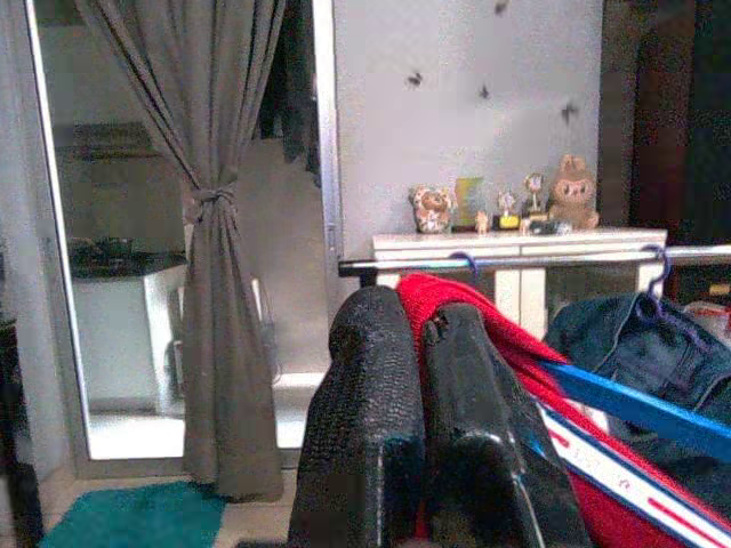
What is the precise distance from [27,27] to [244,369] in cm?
117.1

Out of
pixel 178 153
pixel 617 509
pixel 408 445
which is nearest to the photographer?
pixel 408 445

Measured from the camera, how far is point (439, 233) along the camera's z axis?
1332 millimetres

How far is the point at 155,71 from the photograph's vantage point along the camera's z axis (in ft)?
4.136

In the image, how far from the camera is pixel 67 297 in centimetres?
149.3

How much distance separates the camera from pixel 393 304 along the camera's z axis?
8.3 centimetres

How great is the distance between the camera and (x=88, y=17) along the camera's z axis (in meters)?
1.235

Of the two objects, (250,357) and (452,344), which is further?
(250,357)

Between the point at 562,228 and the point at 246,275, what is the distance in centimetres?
83.9

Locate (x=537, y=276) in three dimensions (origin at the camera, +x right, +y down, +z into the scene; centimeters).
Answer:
(40.2, 0.8, 109.5)

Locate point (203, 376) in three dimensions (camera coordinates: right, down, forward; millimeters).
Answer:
(-469, 294, 1320)

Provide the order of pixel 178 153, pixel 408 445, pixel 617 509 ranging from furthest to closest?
pixel 178 153 > pixel 617 509 > pixel 408 445

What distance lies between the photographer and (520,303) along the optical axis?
1.106 m

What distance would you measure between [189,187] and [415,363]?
1.361 meters

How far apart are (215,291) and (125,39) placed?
722 millimetres

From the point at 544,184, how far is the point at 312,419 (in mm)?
1448

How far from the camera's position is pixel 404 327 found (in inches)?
3.00

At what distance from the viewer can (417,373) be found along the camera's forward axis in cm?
6.8

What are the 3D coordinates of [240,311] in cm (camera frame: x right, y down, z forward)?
(-35.9, 10.6, 130.2)

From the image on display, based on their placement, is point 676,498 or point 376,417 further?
point 676,498

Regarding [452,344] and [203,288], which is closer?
[452,344]

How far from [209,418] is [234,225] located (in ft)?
1.851

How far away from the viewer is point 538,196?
4.469 feet
